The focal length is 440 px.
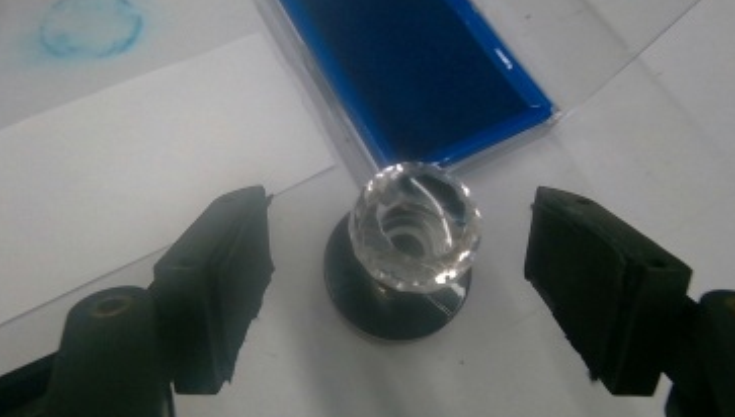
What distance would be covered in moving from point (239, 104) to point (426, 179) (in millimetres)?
121

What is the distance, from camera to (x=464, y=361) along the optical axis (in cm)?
16.7

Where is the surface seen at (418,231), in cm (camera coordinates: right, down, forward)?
(1.3, 0.6, 11.5)

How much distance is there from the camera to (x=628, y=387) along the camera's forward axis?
7.6 cm

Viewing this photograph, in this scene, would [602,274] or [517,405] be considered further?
[517,405]

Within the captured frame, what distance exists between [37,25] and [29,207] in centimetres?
10.0

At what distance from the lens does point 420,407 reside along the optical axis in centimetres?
16.0

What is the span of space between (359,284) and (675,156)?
6.43 inches

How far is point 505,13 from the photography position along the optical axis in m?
0.235

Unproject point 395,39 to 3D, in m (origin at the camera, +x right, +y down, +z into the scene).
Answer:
(0.013, -0.080, 0.206)

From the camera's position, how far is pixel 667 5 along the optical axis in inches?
9.68

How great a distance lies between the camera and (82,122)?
19.5 centimetres

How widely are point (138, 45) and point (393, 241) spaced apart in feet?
0.583

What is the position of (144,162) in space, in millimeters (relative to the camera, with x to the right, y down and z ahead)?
(-96, -20, 189)

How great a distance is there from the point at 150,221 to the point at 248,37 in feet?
0.338

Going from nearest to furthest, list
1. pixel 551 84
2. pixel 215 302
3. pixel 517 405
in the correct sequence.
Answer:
pixel 215 302 < pixel 517 405 < pixel 551 84

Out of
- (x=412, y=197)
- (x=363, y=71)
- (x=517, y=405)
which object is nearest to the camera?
(x=412, y=197)

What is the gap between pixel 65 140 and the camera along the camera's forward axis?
0.625ft

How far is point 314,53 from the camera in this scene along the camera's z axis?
0.200 m

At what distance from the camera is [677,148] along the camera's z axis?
21.0 centimetres

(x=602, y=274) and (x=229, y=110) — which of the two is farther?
(x=229, y=110)

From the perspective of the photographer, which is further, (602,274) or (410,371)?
(410,371)

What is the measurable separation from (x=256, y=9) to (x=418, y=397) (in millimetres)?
199
